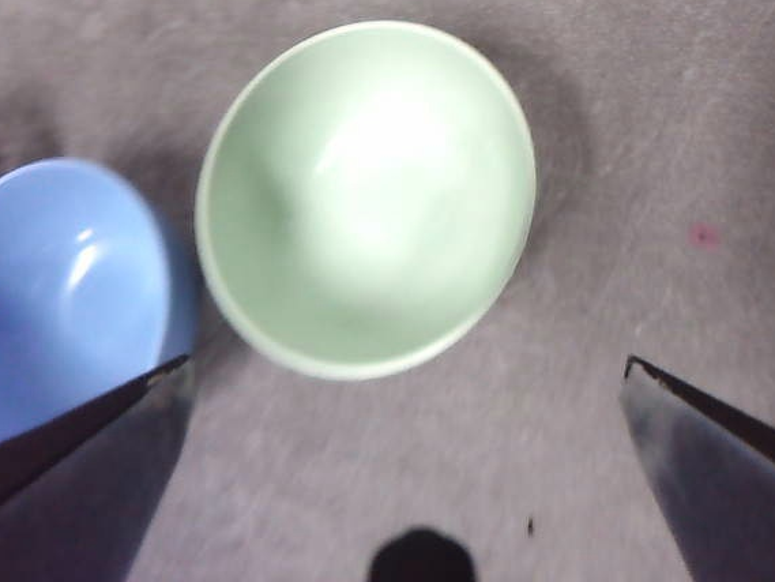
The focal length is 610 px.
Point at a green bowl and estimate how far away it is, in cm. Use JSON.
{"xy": [368, 192], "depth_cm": 29.0}
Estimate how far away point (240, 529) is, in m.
0.283
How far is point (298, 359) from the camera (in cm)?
23.3
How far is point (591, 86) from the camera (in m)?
0.271
